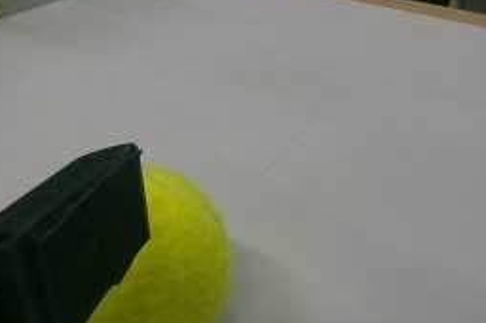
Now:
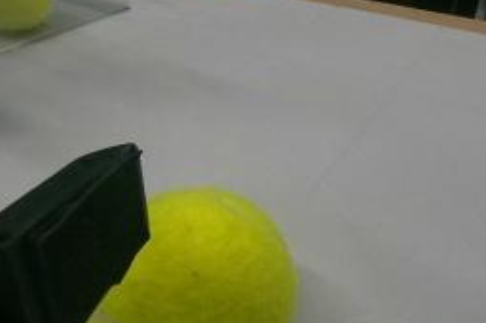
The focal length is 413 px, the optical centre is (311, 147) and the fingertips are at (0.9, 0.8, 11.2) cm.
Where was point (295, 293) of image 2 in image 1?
[228, 268]
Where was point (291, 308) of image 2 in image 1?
[223, 283]
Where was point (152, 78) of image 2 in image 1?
[107, 60]
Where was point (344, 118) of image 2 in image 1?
[301, 100]
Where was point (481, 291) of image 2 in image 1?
[431, 270]
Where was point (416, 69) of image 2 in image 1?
[377, 52]
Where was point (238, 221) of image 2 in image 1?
[164, 194]
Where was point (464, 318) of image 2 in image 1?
[411, 295]
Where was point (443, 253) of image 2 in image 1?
[394, 233]
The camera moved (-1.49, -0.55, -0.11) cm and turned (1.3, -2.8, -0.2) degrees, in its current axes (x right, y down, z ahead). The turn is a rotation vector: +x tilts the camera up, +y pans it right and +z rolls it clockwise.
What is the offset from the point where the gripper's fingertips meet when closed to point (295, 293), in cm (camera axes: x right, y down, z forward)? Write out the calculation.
Same point in image 1: (228, 268)
Lens distortion: small
Without the rotation = (228, 268) rotated by (-1.3, 2.8, 0.2) degrees = (248, 277)
Shift in x = 248 - 295 = -47 px
Pixels from centre = 248 - 311 = -63 px
Depth = (focal length * move right - pixels from centre * move ahead) / shift = (413 * (-1.49) - (-63) * (-0.11)) / (-47) = (-615.37 - 6.93) / (-47) = -622.3 / (-47) = 13.2 cm
Right of the camera = (x - centre x) * depth / focal length = (295 - 311) * 13.2 / 413 = -0.5 cm
Down from the camera = (y - centre y) * depth / focal length = (293 - 147) * 13.2 / 413 = 4.7 cm
Offset = (right, down, depth) - fingertips = (-0.5, 4.7, 13.2) - (0.9, 0.8, 11.2) = (-1.4, 3.9, 2.0) cm
Between the fingers? no
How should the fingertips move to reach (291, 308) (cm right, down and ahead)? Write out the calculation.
Same point in image 1: (223, 283)
Lens distortion: small
Without the rotation = (223, 283) rotated by (-1.3, 2.8, 0.2) degrees = (243, 292)
Shift in x = 243 - 291 = -48 px
Pixels from centre = 243 - 311 = -68 px
Depth = (focal length * move right - pixels from centre * move ahead) / shift = (413 * (-1.49) - (-68) * (-0.11)) / (-48) = (-615.37 - 7.48) / (-48) = -622.85 / (-48) = 13.0 cm
Right of the camera = (x - centre x) * depth / focal length = (291 - 311) * 13.0 / 413 = -0.6 cm
Down from the camera = (y - centre y) * depth / focal length = (308 - 147) * 13.0 / 413 = 5.1 cm
Offset = (right, down, depth) - fingertips = (-0.6, 5.1, 13.0) - (0.9, 0.8, 11.2) = (-1.5, 4.3, 1.8) cm
Between the fingers? no
